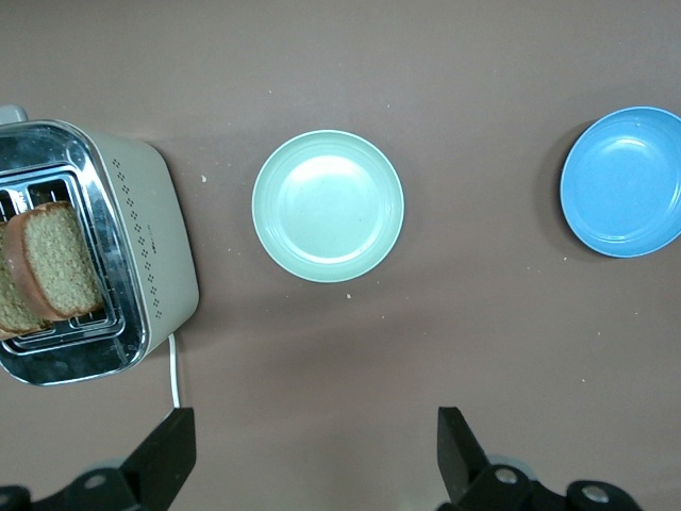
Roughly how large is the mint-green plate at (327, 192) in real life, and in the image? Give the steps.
Actual span ≈ 19.9 cm
Edges: (294, 138), (362, 274)
Span in pixels = √((362 − 294)² + (274 − 138)²) = 152 px
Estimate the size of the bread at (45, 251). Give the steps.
Actual span ≈ 9.9 cm
Edges: (32, 210), (67, 317)
Span in pixels = √((67 − 32)² + (317 − 210)²) = 113 px
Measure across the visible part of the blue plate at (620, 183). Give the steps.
Actual span ≈ 19.4 cm
Edges: (620, 111), (620, 257)
Span in pixels = 257 − 111 = 146 px
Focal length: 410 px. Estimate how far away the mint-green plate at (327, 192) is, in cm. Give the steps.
Depth = focal length × actual span / span in pixels = 410 × 19.9 / 152 = 53.7 cm
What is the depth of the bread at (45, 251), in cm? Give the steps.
Depth = focal length × actual span / span in pixels = 410 × 9.9 / 113 = 35.9 cm
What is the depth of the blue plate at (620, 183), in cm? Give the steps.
Depth = focal length × actual span / span in pixels = 410 × 19.4 / 146 = 54.5 cm
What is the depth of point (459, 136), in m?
0.55
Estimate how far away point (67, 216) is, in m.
0.39
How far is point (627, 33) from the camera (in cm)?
53.5
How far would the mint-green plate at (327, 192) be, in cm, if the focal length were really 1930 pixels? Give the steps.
Depth = focal length × actual span / span in pixels = 1930 × 19.9 / 152 = 252.7 cm
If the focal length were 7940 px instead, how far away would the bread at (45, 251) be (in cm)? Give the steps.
Depth = focal length × actual span / span in pixels = 7940 × 9.9 / 113 = 695.6 cm
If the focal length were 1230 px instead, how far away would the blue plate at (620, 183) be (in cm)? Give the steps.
Depth = focal length × actual span / span in pixels = 1230 × 19.4 / 146 = 163.4 cm
